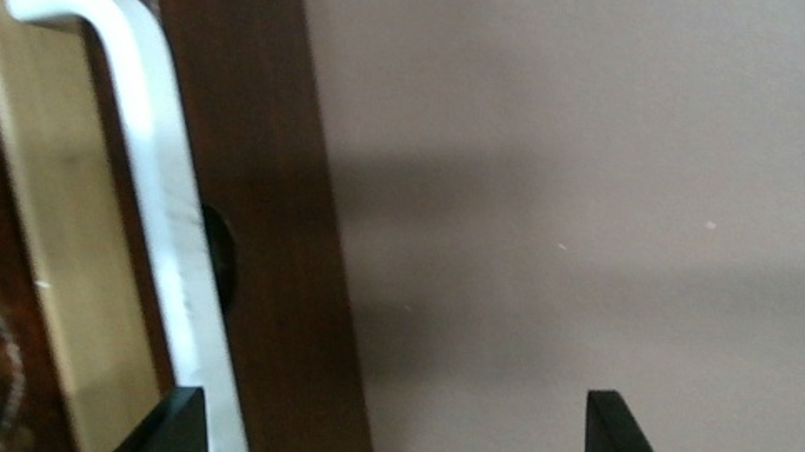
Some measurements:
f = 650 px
- lateral gap to the handle at pixel (167, 244): Left: 5.4 cm.
- Gripper-view vertical move to the handle at pixel (167, 244): Up.
